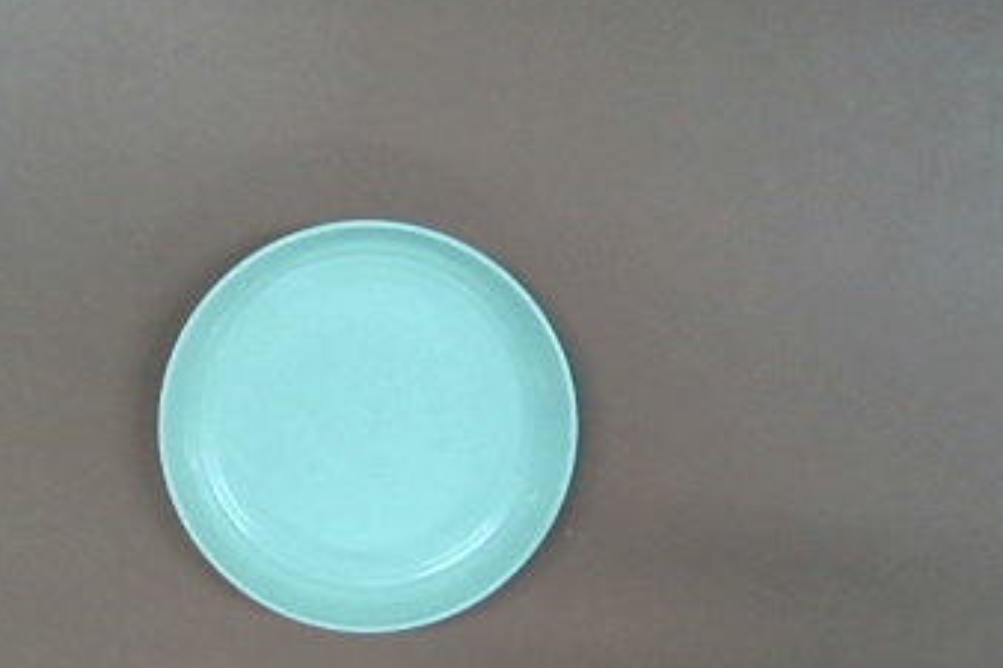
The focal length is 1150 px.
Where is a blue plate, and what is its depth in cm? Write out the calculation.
Position in the image: (372, 411)
Endpoints: (221, 279), (513, 571)
Span in pixels = √((513 - 221)² + (571 - 279)²) = 413 px
Real span ≈ 20.0 cm
Distance = focal length · real span / span in pixels = 1150 · 20.0 / 413 = 55.7 cm
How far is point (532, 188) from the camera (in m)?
0.546
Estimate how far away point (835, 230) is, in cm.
54.8
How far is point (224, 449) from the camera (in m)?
0.569
